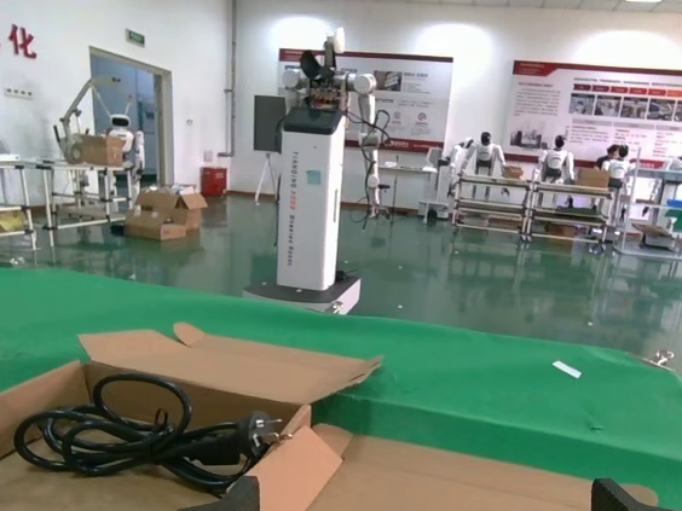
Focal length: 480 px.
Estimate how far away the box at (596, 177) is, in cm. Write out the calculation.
True size ≈ 35.4 cm
Edge pixels: (578, 175), (609, 180)
Size in pixels = √((609 - 578)² + (180 - 175)²) = 31 px
Depth = focal length × true size / size in pixels = 480 × 35.4 / 31 = 548.1 cm
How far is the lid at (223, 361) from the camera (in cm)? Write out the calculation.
True size ≈ 31.5 cm
Edge pixels: (80, 336), (353, 384)
Size in pixels = √((353 - 80)² + (384 - 336)²) = 277 px
Depth = focal length × true size / size in pixels = 480 × 31.5 / 277 = 54.6 cm
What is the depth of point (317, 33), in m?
6.324
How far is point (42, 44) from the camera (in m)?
4.630
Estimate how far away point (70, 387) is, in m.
0.468
